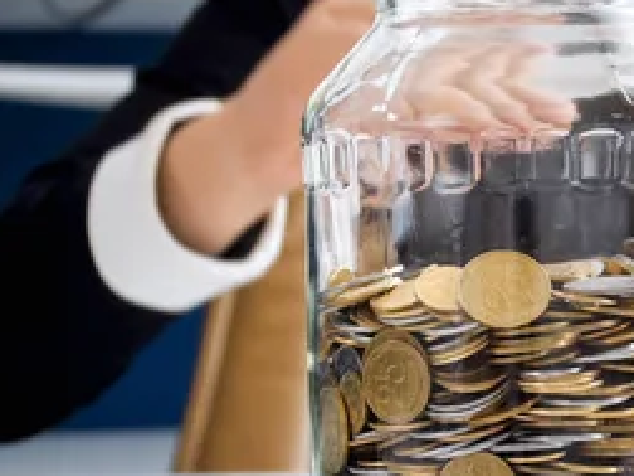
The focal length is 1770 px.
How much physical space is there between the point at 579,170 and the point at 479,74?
0.10 ft

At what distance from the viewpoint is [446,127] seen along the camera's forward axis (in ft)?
1.15

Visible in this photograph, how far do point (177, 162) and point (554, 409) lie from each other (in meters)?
0.53

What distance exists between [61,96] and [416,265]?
1.03 m

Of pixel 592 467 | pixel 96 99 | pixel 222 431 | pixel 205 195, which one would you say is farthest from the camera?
pixel 96 99

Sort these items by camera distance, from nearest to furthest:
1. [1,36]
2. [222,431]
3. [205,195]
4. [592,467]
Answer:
[592,467]
[205,195]
[222,431]
[1,36]

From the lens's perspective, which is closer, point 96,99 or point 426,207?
point 426,207

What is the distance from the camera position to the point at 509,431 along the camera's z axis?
322mm

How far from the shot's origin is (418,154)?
1.16 feet

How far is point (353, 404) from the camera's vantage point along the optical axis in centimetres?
34

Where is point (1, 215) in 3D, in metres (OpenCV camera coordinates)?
(-0.17, -0.01, 0.99)

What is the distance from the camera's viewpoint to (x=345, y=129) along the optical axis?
1.21ft

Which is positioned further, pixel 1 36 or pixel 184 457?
pixel 1 36

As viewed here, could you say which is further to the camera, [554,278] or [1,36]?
[1,36]

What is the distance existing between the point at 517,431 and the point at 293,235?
2.51ft

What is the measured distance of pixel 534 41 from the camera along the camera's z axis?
0.36 m

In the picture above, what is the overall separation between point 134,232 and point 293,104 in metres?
0.13

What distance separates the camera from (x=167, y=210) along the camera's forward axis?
846mm

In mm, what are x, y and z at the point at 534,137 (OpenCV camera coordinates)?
(43, -20, 348)

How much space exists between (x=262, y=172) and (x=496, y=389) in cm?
48

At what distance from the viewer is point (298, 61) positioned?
746 mm

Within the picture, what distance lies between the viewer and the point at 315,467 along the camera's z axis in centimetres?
37

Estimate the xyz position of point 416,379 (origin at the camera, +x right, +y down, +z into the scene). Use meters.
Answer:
(0.02, 0.03, 0.33)
